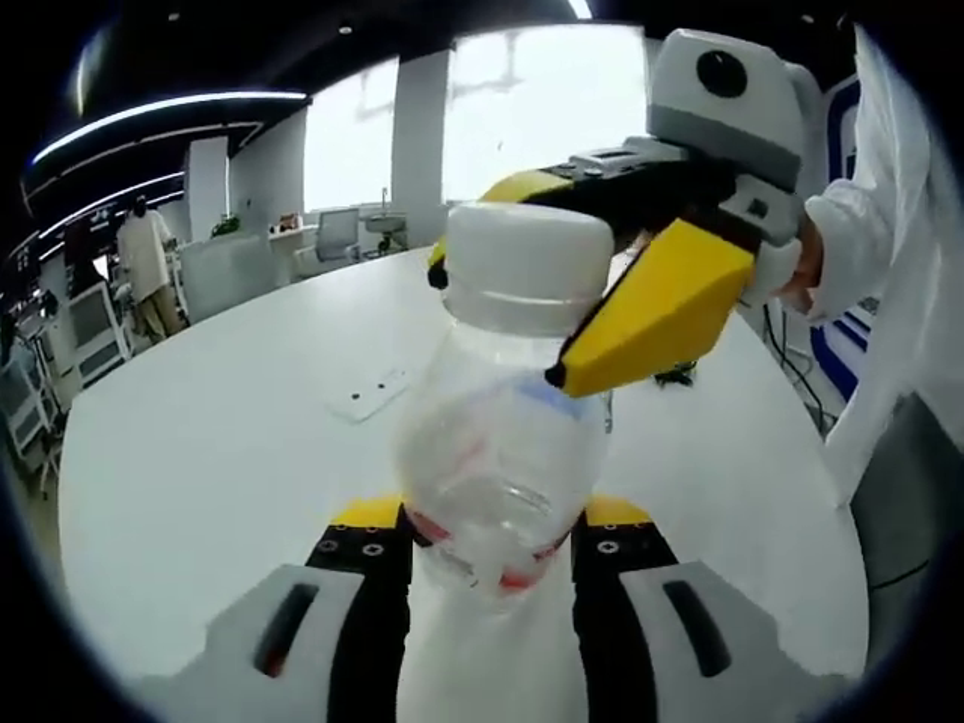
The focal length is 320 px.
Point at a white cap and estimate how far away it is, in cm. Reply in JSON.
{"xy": [524, 268], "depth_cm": 5.3}
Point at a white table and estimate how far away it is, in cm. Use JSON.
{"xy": [228, 451], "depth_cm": 22.4}
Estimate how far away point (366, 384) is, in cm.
34.8
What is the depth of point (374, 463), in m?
0.247
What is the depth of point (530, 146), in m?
2.161
